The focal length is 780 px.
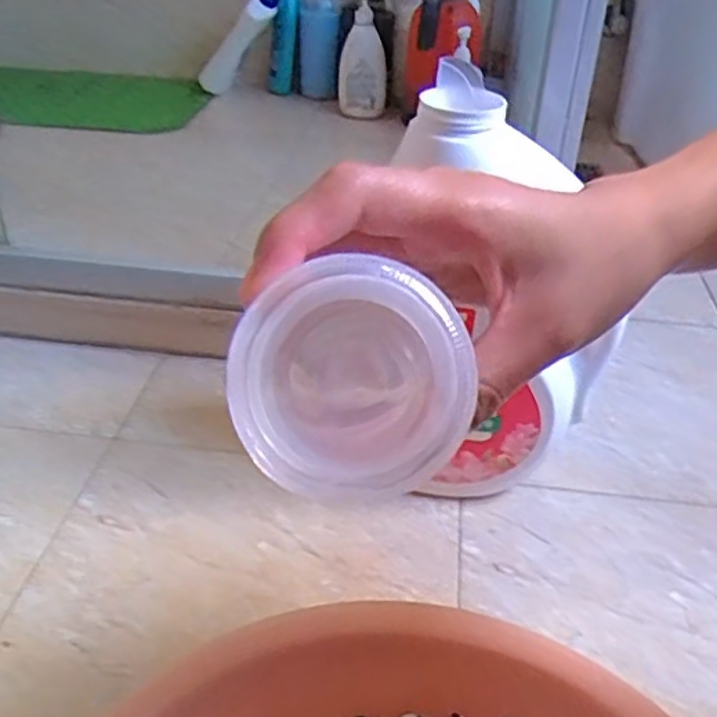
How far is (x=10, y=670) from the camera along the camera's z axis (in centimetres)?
49.4

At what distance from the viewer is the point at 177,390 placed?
2.417 ft

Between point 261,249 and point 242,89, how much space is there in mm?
1454

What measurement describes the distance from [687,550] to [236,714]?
1.238ft

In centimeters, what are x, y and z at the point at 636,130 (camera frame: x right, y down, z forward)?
(50.9, -41.9, 140.9)

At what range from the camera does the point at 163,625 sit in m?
0.52

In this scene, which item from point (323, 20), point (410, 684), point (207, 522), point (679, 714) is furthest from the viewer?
point (323, 20)

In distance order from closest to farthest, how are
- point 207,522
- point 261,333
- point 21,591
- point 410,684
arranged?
point 261,333 < point 410,684 < point 21,591 < point 207,522

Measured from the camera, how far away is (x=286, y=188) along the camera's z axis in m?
1.20

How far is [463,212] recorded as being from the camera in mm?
212

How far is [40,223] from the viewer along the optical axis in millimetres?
1060

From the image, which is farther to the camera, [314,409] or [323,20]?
[323,20]

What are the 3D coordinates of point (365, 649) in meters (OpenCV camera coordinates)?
(0.003, 0.148, 0.397)

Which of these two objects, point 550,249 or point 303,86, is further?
point 303,86

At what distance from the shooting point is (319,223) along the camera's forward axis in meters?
0.20

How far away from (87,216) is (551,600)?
2.668ft

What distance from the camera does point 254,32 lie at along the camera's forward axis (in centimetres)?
152.6

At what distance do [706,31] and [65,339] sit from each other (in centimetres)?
114.2

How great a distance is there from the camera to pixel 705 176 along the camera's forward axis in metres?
0.28

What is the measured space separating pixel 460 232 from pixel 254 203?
0.96 metres

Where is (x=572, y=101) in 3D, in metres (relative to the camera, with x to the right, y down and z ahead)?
(0.169, -0.203, 0.607)

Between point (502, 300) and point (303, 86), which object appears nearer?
point (502, 300)

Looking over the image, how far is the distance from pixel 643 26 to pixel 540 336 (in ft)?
3.99
